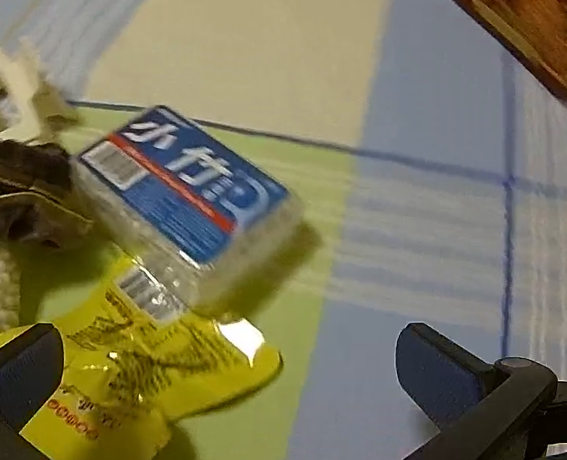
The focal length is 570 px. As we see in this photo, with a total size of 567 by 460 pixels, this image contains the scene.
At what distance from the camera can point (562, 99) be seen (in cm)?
29.3

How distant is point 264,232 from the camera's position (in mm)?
218

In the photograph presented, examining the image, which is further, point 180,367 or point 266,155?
point 266,155

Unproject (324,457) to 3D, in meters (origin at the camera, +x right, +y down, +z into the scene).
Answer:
(0.016, 0.083, 0.199)

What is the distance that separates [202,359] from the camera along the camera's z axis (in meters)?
0.210

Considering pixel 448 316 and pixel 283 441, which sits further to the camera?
pixel 448 316

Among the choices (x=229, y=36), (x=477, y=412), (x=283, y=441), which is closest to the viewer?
(x=477, y=412)

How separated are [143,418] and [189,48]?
0.210 m

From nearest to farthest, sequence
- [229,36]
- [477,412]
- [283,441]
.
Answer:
[477,412], [283,441], [229,36]

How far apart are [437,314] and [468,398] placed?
5.17 inches

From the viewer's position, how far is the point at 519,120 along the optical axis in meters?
0.285

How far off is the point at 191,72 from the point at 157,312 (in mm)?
141

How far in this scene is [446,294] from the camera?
0.768ft

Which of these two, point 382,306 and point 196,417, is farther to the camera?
point 382,306

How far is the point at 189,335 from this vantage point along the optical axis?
21.6 centimetres

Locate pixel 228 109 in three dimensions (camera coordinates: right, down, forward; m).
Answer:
(-0.027, -0.060, 0.285)

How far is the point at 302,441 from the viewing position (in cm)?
20.2

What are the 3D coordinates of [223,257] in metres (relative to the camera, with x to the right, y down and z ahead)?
(-0.021, 0.010, 0.206)

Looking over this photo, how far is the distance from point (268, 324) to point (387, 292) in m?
0.051

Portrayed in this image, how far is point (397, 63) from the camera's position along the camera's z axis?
305 mm

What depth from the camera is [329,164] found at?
0.268m

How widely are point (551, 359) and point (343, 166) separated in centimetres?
12.9

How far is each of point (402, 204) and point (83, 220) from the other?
13.9 centimetres
